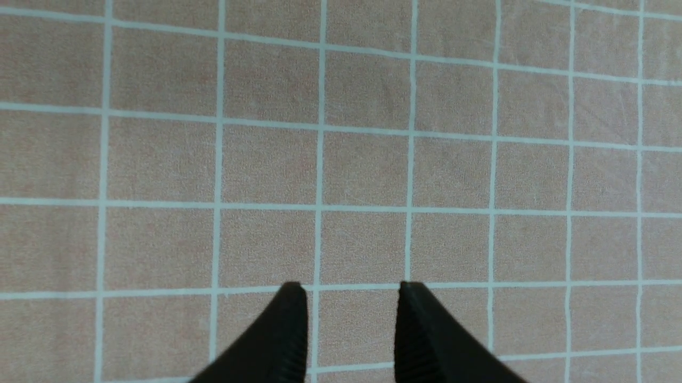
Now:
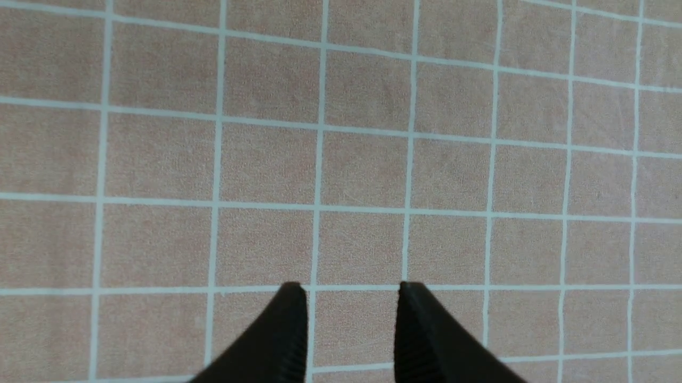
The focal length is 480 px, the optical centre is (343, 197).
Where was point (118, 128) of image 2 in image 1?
[119, 132]
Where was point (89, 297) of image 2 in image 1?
[93, 300]
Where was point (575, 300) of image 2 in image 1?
[582, 297]
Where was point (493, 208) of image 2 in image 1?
[496, 205]
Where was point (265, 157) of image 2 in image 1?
[265, 158]
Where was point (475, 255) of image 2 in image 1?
[478, 253]
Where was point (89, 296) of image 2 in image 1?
[93, 299]
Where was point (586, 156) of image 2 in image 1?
[588, 151]
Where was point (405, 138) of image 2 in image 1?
[405, 137]
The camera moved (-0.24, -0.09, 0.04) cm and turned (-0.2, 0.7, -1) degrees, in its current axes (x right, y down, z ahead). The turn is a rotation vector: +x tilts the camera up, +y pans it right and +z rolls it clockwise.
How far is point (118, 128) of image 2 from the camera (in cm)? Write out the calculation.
Match in image 1: (119, 132)
Lens distortion: small
With the camera's turn undone = (119, 132) rotated by (0.2, -0.7, 1) degrees = (113, 126)
Parallax in x = 113 - 118 = -5 px, too small to triangulate
Estimated depth ≈ 21.5 cm
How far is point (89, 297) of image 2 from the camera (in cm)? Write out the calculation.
Match in image 1: (93, 300)
Lens distortion: small
With the camera's turn undone = (93, 300) rotated by (0.2, -0.7, 1) degrees = (84, 294)
Parallax in x = 84 - 89 = -5 px, too small to triangulate
Estimated depth ≈ 21.3 cm
